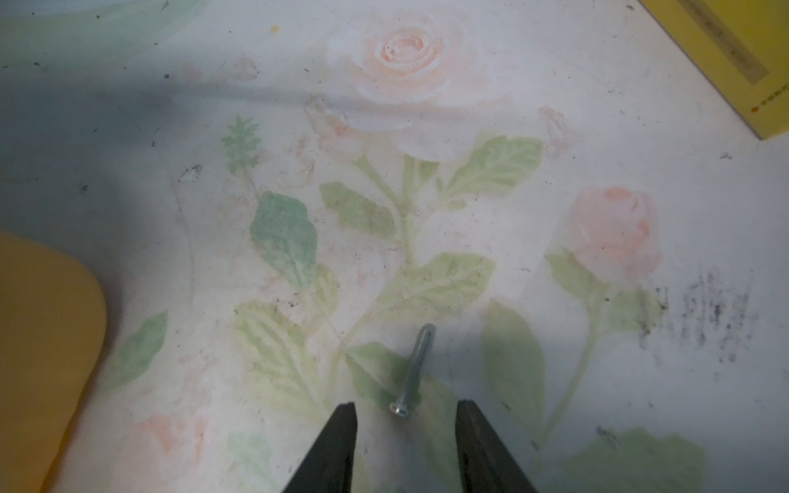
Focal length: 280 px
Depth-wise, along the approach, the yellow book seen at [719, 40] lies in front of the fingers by 12.0 centimeters.
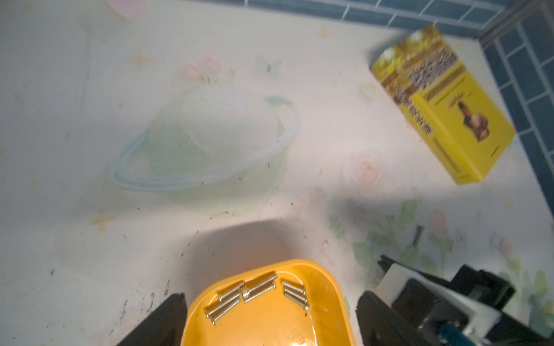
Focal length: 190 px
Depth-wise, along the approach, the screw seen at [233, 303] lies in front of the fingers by 8.7 centimeters.
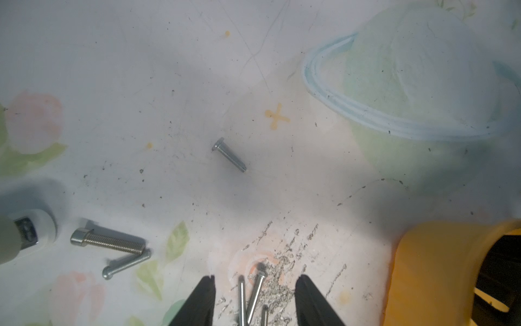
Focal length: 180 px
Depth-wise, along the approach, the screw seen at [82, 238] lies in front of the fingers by 3.6 centimeters.
